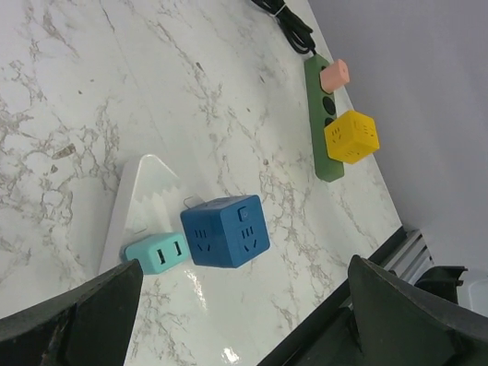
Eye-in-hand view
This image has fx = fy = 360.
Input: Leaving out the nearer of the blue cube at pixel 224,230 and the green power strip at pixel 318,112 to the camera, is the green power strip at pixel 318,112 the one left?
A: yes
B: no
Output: A: yes
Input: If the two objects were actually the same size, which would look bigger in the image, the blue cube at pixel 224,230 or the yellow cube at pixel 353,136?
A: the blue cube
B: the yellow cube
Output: A: the blue cube
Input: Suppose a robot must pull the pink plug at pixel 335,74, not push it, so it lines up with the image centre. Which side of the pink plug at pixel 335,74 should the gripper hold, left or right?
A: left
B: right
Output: A: left
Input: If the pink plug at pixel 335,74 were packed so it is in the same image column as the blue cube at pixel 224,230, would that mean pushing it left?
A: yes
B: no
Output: A: yes
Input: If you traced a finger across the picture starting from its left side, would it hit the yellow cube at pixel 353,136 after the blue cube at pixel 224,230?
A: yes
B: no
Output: A: yes
